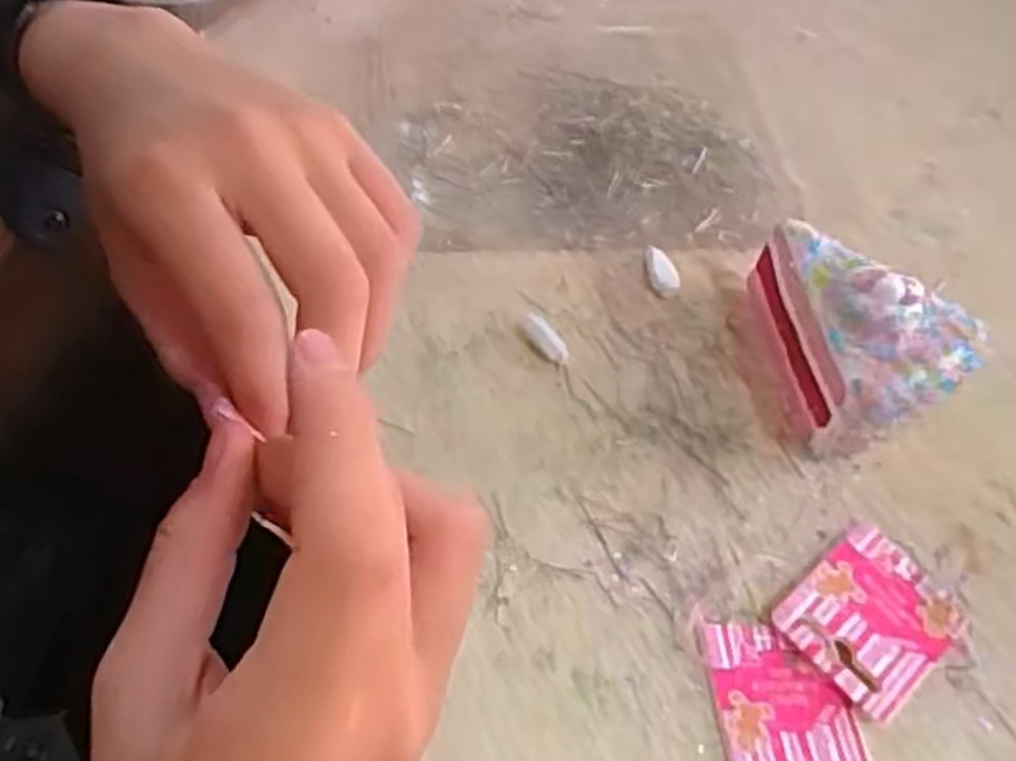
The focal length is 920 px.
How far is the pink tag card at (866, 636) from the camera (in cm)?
31.2
